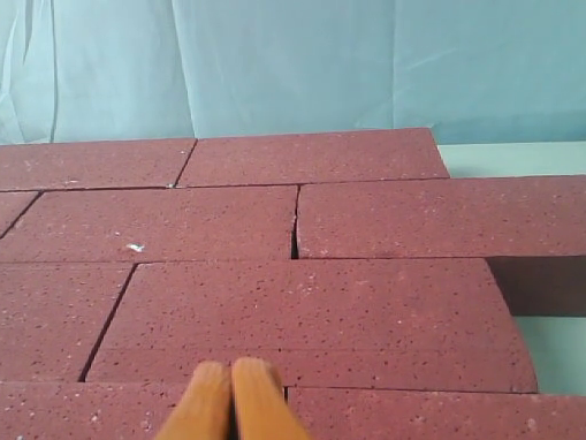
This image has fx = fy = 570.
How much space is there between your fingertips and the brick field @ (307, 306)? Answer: About 9.1 in
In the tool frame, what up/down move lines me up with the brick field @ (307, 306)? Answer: 3.2 in down
